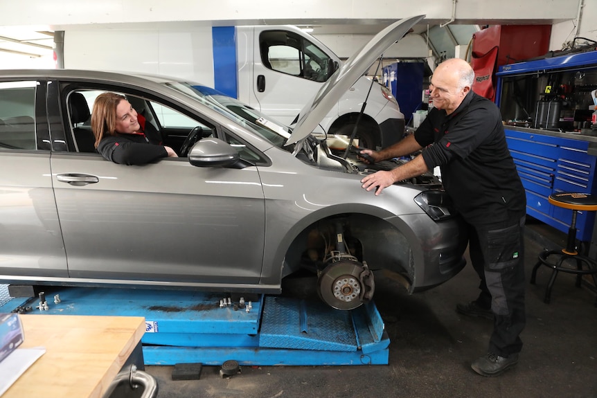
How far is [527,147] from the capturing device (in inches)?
173

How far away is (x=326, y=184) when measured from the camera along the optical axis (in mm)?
2199

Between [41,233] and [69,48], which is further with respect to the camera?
[69,48]

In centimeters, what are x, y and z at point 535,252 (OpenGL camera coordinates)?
(232, -53, -406)

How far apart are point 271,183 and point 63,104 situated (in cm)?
122

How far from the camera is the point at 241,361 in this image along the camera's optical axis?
7.52 ft

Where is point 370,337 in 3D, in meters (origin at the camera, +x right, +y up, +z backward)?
(0.41, -0.78, -2.34)

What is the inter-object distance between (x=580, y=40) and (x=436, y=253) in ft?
13.9

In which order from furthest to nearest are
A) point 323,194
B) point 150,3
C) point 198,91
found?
point 150,3
point 198,91
point 323,194

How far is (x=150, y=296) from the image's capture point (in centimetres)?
250

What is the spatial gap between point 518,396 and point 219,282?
167 cm

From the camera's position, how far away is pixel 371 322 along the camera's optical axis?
2.46 metres

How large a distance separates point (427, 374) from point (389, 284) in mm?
1121

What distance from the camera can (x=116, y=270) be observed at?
7.54ft

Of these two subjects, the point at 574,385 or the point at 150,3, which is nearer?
the point at 574,385

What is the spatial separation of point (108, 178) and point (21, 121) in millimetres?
658

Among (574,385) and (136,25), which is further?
(136,25)

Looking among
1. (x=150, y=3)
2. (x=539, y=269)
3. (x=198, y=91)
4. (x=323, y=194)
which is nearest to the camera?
(x=323, y=194)

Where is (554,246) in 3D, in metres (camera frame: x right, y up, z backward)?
(2.51, -0.46, -4.06)

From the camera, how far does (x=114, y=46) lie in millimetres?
5645

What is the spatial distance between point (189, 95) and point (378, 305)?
1946mm

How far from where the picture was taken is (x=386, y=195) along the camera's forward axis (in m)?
2.23

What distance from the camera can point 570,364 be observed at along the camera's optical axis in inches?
93.7
